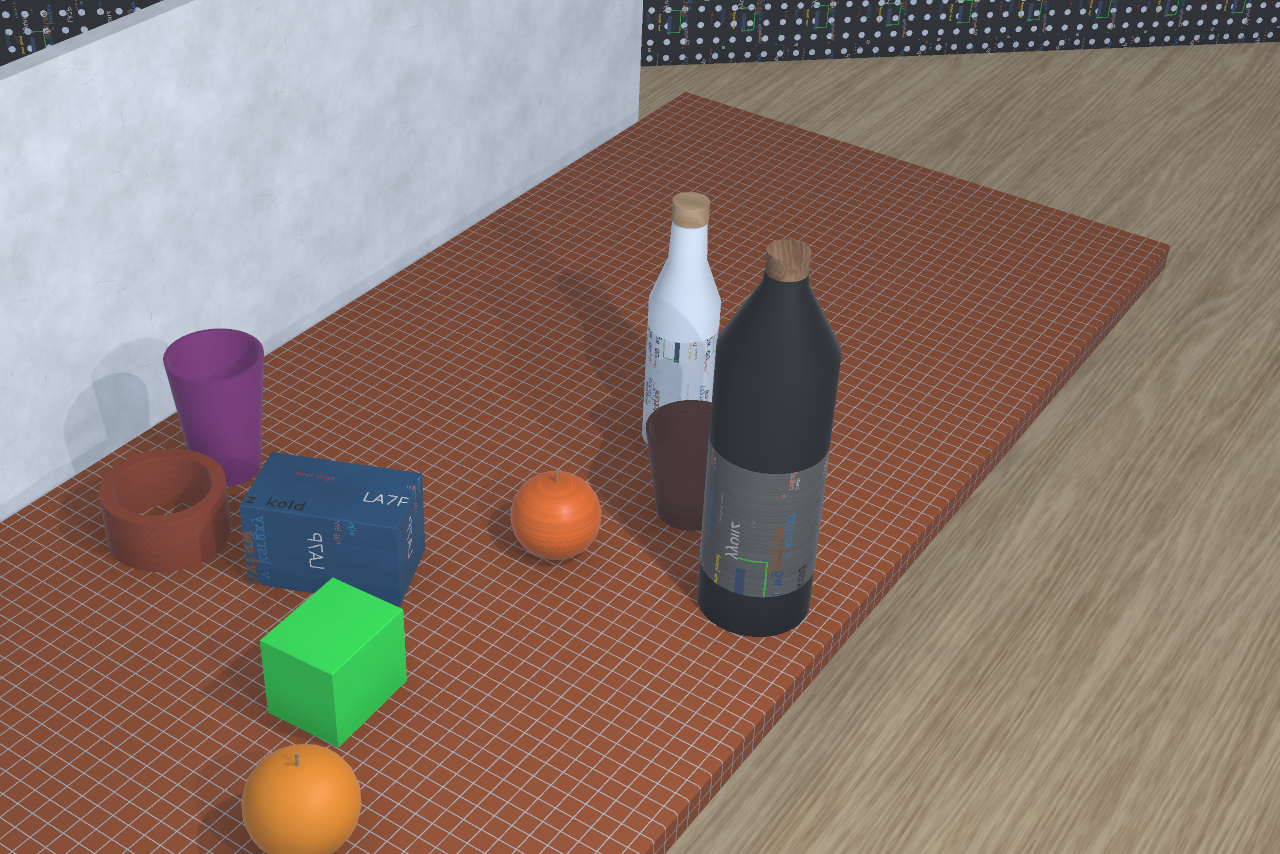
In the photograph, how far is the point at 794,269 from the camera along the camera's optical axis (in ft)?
3.838

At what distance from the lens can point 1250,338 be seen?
2.882m

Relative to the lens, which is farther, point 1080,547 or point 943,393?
point 1080,547

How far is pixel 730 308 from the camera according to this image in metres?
1.706

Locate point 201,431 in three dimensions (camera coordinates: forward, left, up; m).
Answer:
(1.408, 0.353, -0.004)

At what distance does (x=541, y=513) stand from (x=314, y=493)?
173 millimetres

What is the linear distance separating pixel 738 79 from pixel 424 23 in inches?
76.76

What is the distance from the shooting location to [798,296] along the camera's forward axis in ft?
3.879

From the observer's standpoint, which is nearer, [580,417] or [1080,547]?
[580,417]

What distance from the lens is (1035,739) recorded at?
211.7cm

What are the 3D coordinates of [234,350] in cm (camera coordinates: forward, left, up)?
(144.1, 33.4, 6.3)

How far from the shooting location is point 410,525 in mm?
1332

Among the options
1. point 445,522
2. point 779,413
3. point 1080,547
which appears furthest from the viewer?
point 1080,547

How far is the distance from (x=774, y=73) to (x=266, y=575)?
2.535 meters

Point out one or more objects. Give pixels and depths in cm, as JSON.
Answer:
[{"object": "cup", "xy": [676, 469], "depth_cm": 138.0}, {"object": "bottle", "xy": [768, 452], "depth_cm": 122.3}]

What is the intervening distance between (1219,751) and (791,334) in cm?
119.4

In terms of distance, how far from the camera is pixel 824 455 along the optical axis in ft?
4.103

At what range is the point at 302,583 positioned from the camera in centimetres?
133.9
